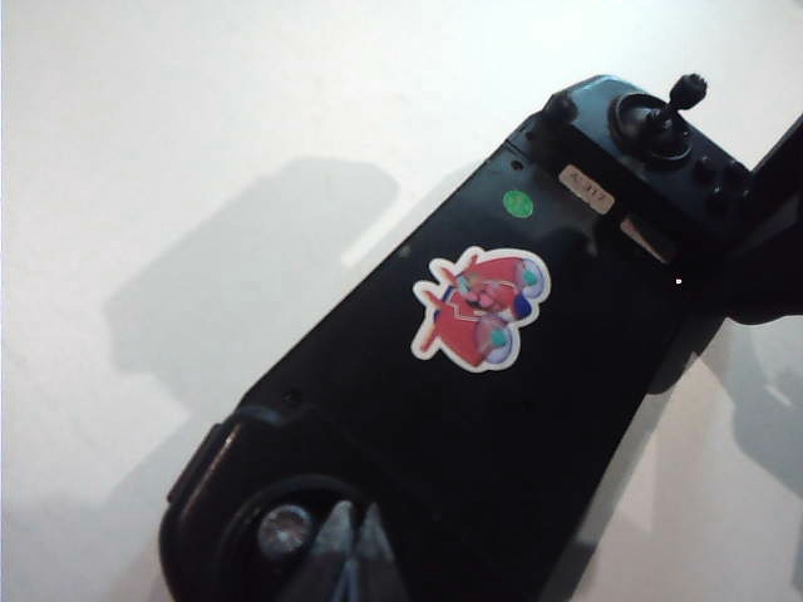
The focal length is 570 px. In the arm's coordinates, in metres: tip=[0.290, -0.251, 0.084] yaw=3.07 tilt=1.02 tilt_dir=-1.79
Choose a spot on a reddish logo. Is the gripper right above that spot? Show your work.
Reddish logo: pixel (486, 295)
Where the gripper would land: (316, 558)
Offset right in the image ~ 0.037 m
Offset up in the image ~ 0.067 m
Image right, in the arm's axes = (cos(yaw), sin(yaw)) = (cos(3.07), sin(3.07)) = (-0.997, 0.072)
Image up, in the arm's axes = (-sin(yaw), cos(yaw)) = (-0.072, -0.997)
Move = offset right * image right + offset up * image up = 0.037 * (-0.997, 0.072) + 0.067 * (-0.072, -0.997) = (-0.042, -0.064) m
Goal = tip + move = (0.290, -0.251) + (-0.042, -0.064) = (0.248, -0.315) m
Distance to move = sqrt((-0.042)**2 + (-0.064)**2) = 0.077 m
Lined up (within 0.02 m)? 0.077 >= 0.02, so no
